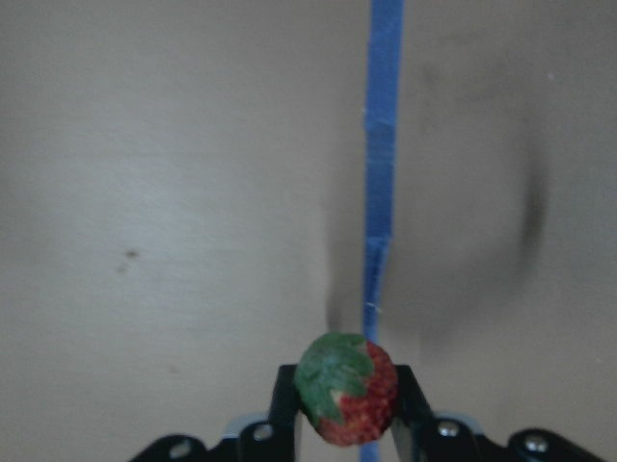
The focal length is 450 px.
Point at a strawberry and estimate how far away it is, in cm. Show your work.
Pixel: (345, 380)
Edges: (298, 389), (396, 389)
Size in pixels = 396 - 298 = 98 px
Actual size: about 2.8 cm
Distance = focal length * actual size / size in pixels = 450 * 2.8 / 98 = 12.9 cm
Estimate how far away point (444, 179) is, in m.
0.15
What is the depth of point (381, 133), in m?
0.15
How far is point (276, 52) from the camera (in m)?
0.14
